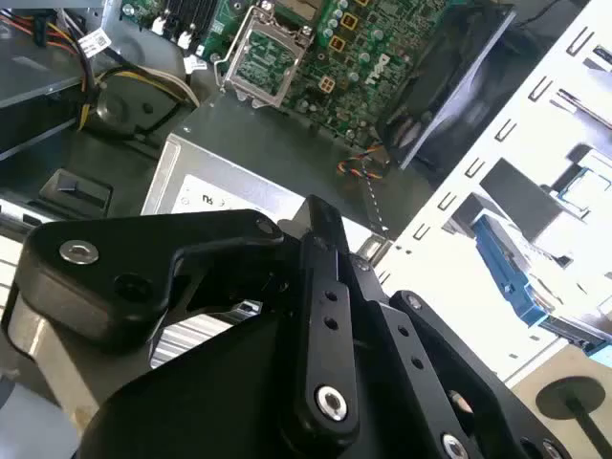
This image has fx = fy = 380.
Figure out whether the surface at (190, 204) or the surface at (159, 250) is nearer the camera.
The surface at (159, 250).
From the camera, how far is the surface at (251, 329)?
81 mm.
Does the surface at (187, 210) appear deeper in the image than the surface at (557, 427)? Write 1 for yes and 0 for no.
0
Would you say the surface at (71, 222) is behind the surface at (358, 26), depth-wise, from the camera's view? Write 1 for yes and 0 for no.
0
